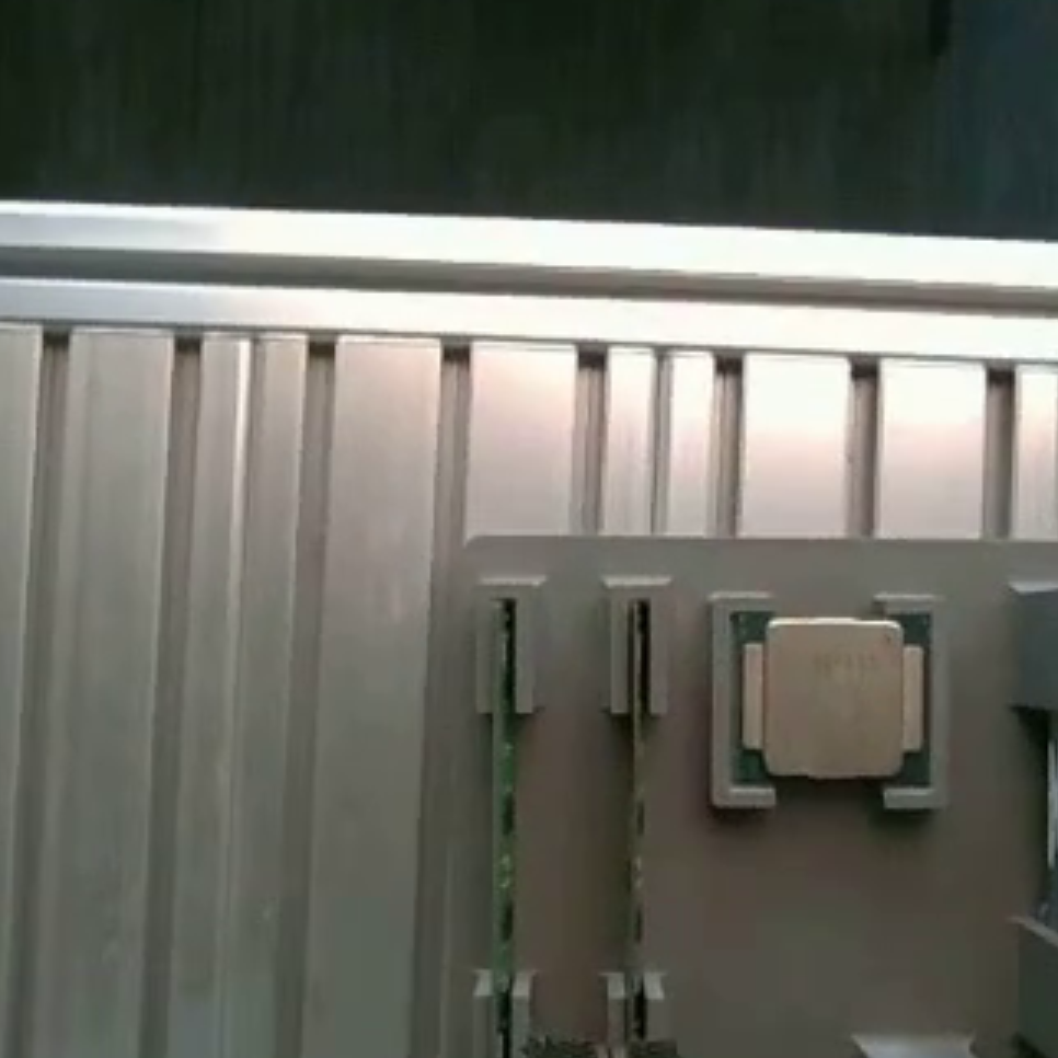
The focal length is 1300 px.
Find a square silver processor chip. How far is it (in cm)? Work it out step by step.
Pixel: (832, 671)
Opposite edges: (747, 698), (905, 698)
Apparent size = 905 - 747 = 158 px
Actual size: about 4.3 cm
Distance from the camera = focal length * actual size / apparent size = 1300 * 4.3 / 158 = 35.4 cm
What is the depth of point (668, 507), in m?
0.377
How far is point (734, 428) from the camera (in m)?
0.383
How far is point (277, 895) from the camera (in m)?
0.374
